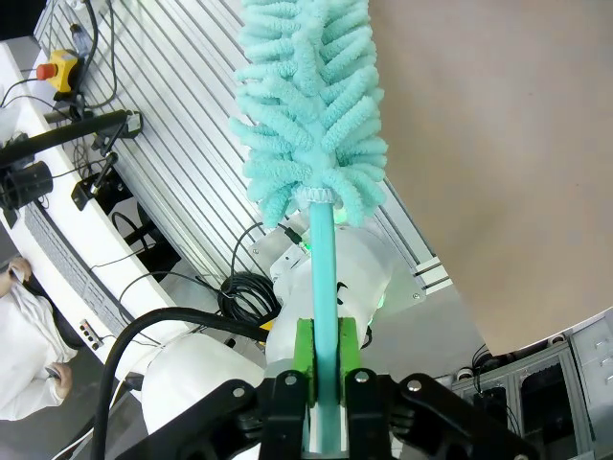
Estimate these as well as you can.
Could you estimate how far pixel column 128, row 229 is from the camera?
Around 1469 mm
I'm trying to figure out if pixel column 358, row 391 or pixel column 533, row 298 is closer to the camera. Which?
Pixel column 358, row 391
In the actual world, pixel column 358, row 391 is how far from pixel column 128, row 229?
Around 1615 mm
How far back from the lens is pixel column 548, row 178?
Around 291 mm
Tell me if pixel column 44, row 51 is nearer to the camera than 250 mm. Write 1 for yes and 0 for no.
0
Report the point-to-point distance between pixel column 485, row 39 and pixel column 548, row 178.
Around 154 mm
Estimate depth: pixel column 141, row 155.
Around 634 mm
